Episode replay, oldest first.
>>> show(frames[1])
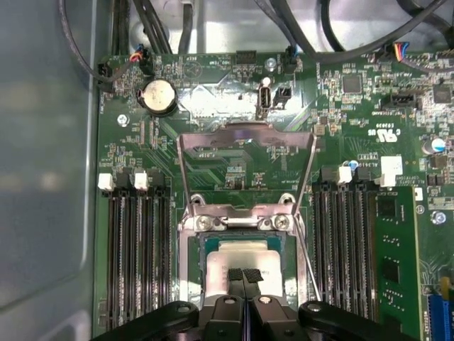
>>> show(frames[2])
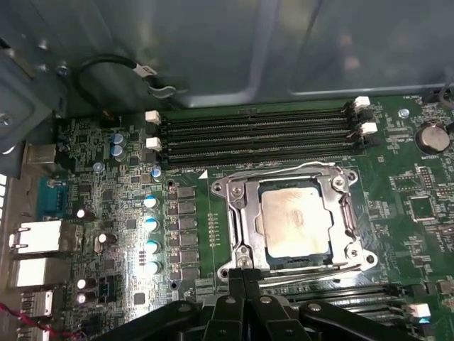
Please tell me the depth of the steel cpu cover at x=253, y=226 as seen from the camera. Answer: It's about 18.0 centimeters away.
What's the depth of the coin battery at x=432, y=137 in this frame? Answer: I'd estimate 20.1 centimeters.
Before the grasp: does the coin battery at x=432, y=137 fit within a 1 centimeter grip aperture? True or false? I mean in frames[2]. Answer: false
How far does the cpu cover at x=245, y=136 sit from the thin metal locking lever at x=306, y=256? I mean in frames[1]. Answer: Around 9.1 centimeters, point to point.
